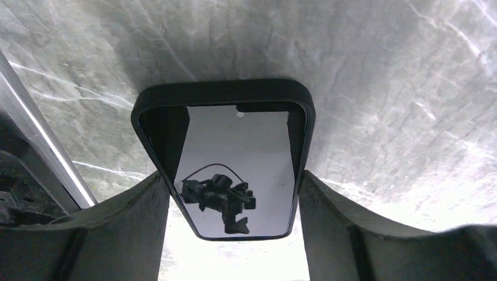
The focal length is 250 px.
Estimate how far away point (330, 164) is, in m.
0.143
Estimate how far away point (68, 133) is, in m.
0.118
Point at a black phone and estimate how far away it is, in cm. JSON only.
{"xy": [223, 131], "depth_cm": 10.1}
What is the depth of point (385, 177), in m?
0.156
